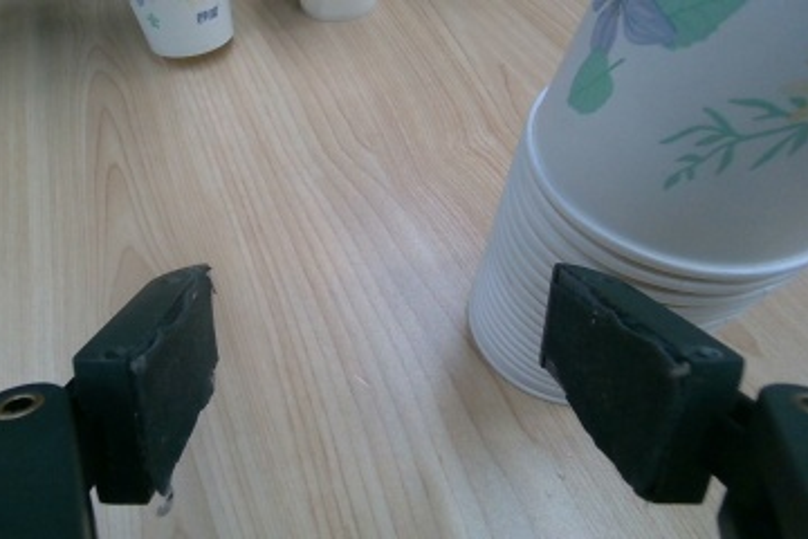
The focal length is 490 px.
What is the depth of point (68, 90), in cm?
29.9
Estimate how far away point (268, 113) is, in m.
0.28
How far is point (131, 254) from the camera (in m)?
0.23
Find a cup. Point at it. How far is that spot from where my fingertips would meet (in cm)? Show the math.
Where the fingertips would meet: at (378, 297), depth ≈ 11.2 cm
Cup: at (187, 25), depth ≈ 28.3 cm
Forward = object depth − fingertip depth = 28.3 − 11.2 = 17.1 cm
Right of the fingertips ≈ -9.8 cm
Down from the fingertips ≈ -14.8 cm
Distance = √(forward² + right² + down²) = √(17.1² + (-9.8)² + (-14.8)²) = 24.6 cm
